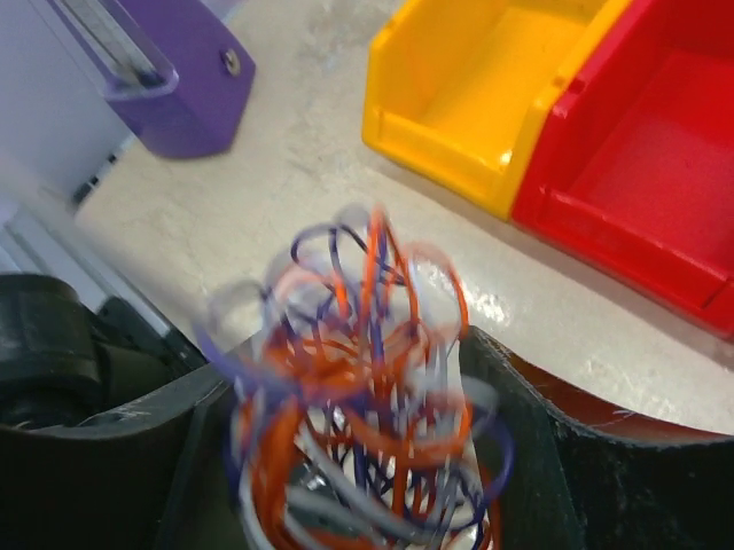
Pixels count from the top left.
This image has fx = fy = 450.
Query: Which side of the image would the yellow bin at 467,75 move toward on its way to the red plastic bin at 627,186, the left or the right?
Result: Right.
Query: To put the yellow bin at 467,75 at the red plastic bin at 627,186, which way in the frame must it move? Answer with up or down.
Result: Down.
